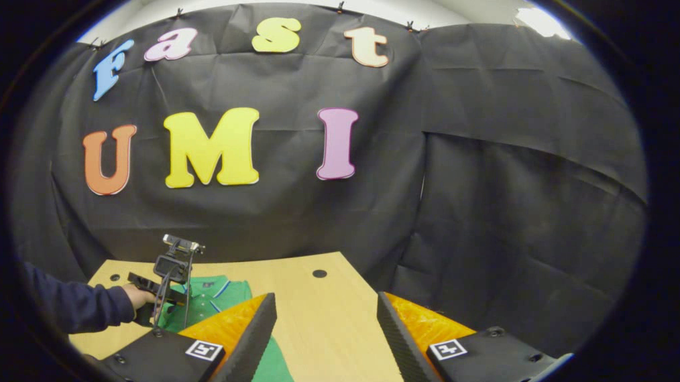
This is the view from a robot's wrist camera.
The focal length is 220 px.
- the spot at pixel (345, 200) depth: 89 cm.
- camera depth of the spot at pixel (365, 200): 92 cm.
- viewer distance to the spot at pixel (258, 167): 74 cm.
- the spot at pixel (373, 238) camera distance: 97 cm.
